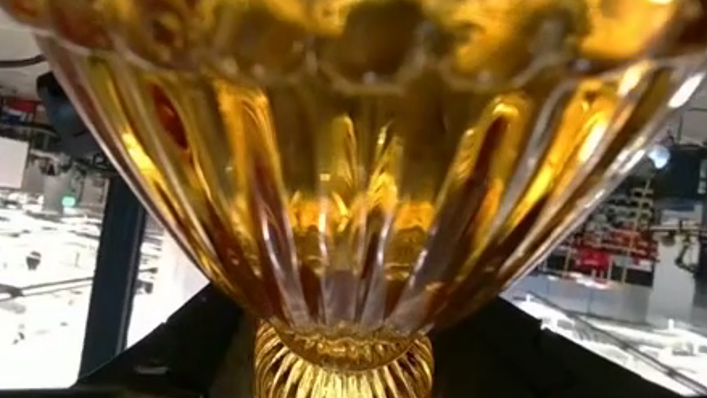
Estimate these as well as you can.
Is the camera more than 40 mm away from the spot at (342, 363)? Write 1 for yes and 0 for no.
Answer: 1
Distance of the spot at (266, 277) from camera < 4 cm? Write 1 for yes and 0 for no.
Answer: 0
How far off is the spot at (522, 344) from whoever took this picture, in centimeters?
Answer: roughly 7.0 cm
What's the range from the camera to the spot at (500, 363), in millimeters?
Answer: roughly 71 mm
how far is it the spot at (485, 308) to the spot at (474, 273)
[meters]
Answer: roughly 0.010 m
